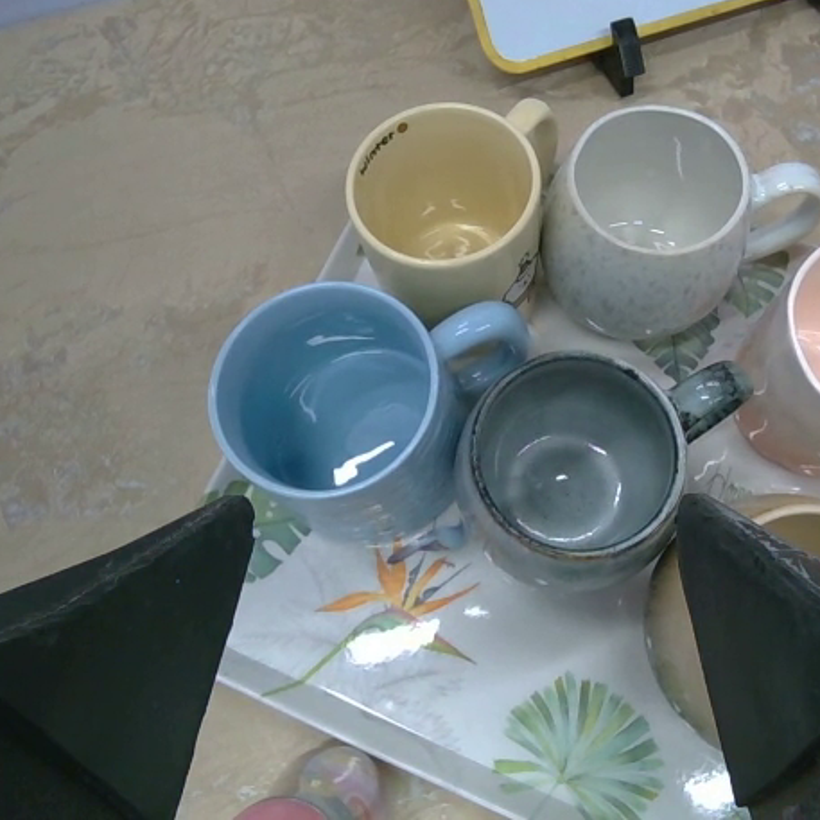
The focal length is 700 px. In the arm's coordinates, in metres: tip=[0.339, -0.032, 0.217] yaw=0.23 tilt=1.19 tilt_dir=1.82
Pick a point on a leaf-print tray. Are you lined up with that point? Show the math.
Leaf-print tray: pixel (510, 693)
Spot straight below the gripper: (496, 591)
Offset right in the image: about 0.007 m
Offset up in the image: about -0.045 m
Image right, in the arm's axes = (cos(yaw), sin(yaw)) = (cos(0.23), sin(0.23)) = (0.974, 0.228)
Image up, in the arm's axes = (-sin(yaw), cos(yaw)) = (-0.228, 0.974)
Move = offset right * image right + offset up * image up = 0.007 * (0.974, 0.228) + (-0.045) * (-0.228, 0.974) = (0.017, -0.042) m
New position = tip + move = (0.339, -0.032) + (0.017, -0.042) = (0.356, -0.074) m
Length of the move = sqrt(0.017^2 + (-0.042)^2) = 0.045 m
Lined up (within 0.02 m)? 0.045 >= 0.02, so no
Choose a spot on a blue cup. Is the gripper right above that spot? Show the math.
Blue cup: pixel (338, 408)
Spot straight below the gripper: (496, 591)
Offset right in the image: about -0.077 m
Offset up in the image: about 0.086 m
Image right, in the arm's axes = (cos(yaw), sin(yaw)) = (cos(0.23), sin(0.23)) = (0.974, 0.228)
Image up, in the arm's axes = (-sin(yaw), cos(yaw)) = (-0.228, 0.974)
Move = offset right * image right + offset up * image up = -0.077 * (0.974, 0.228) + 0.086 * (-0.228, 0.974) = (-0.095, 0.066) m
New position = tip + move = (0.339, -0.032) + (-0.095, 0.066) = (0.244, 0.034) m
Length of the move = sqrt((-0.095)^2 + 0.066^2) = 0.116 m
Lined up (within 0.02 m)? 0.116 >= 0.02, so no
